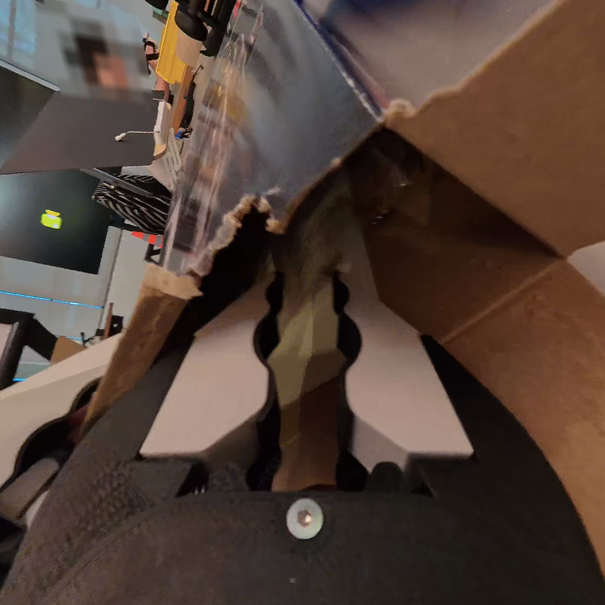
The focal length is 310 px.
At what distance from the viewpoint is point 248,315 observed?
0.336ft

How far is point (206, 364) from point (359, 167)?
11.3cm

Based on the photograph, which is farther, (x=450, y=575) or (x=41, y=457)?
(x=41, y=457)

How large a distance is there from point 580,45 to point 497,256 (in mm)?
79

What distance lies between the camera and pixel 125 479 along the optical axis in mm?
58

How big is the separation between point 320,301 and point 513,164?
11.4 centimetres

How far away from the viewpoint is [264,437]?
7.3 centimetres

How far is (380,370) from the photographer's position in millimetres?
82

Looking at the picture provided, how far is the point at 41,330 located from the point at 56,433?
111.47 inches

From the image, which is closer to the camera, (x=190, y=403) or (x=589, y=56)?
(x=589, y=56)

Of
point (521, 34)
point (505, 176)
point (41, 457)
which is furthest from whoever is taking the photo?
point (41, 457)

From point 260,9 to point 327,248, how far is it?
0.160 m

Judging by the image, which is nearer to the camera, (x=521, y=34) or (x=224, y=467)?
(x=521, y=34)

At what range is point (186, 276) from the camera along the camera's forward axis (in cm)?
7.9

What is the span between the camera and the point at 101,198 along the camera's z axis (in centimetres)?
187.4

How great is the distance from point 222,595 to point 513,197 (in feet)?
0.277

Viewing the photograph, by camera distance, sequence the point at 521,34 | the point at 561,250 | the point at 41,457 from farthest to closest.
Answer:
the point at 41,457, the point at 561,250, the point at 521,34

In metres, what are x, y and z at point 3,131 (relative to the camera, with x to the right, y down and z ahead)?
(-2.520, -1.441, 2.691)

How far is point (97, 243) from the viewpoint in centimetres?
343.2

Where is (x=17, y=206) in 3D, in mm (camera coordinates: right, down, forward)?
(-2696, -903, 3009)

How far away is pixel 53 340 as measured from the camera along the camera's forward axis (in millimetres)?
2452

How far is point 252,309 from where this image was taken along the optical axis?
0.105 m

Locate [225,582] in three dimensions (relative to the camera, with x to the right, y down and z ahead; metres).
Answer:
(-0.010, 0.039, 0.043)
